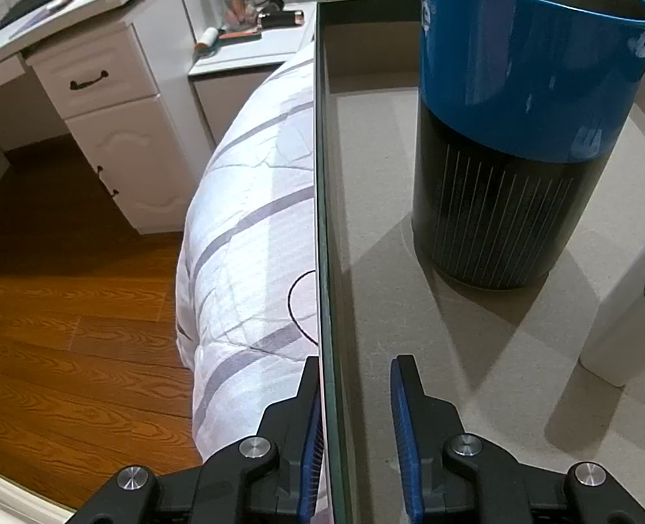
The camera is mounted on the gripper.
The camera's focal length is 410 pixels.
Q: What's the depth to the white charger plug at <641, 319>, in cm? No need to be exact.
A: 9 cm
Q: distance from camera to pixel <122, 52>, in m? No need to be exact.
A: 0.67 m
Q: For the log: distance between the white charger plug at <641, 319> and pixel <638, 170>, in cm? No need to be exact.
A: 14 cm
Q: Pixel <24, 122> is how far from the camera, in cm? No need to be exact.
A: 147 cm
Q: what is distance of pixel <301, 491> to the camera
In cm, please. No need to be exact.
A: 7 cm
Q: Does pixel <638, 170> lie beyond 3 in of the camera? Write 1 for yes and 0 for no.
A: 1
